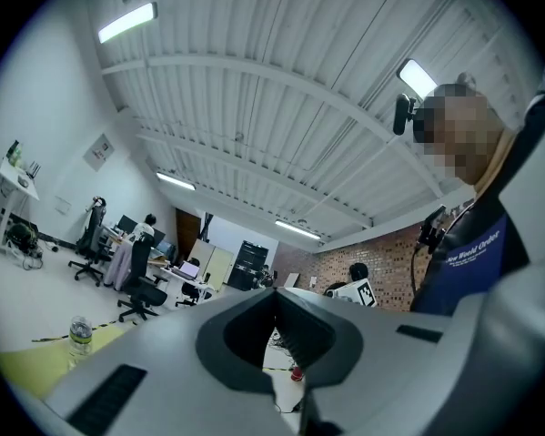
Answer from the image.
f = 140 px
* **farthest of pixel (392, 164) and pixel (300, 210):** Pixel (300, 210)
* **distance from camera to pixel (179, 181):** 283 centimetres
* **distance camera to pixel (206, 139):** 211 centimetres
* **additional distance pixel (301, 222) beyond pixel (265, 147):** 101 centimetres
* **pixel (185, 108) distance from viewpoint:** 159 centimetres
* **d(pixel (179, 181), pixel (300, 210)):** 301 centimetres
